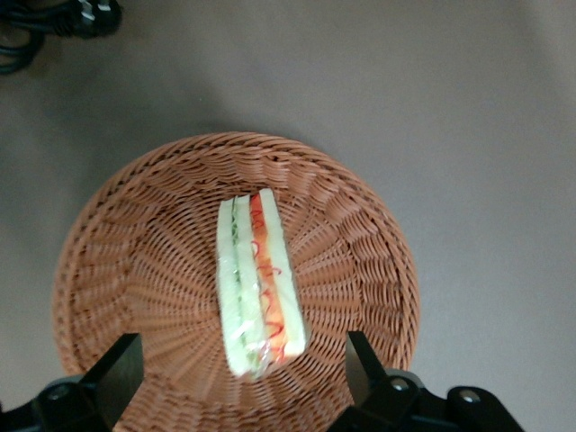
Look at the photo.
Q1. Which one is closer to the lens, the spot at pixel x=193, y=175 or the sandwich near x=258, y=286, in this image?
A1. sandwich near x=258, y=286

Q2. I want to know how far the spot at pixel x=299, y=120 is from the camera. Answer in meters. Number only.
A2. 0.314

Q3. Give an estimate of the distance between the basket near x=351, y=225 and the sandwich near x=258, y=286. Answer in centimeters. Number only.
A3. 10.5

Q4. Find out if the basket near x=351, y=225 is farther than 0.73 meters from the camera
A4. No.

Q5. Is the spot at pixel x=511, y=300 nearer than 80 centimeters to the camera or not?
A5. Yes.

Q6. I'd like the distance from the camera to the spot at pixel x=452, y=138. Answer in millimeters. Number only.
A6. 317

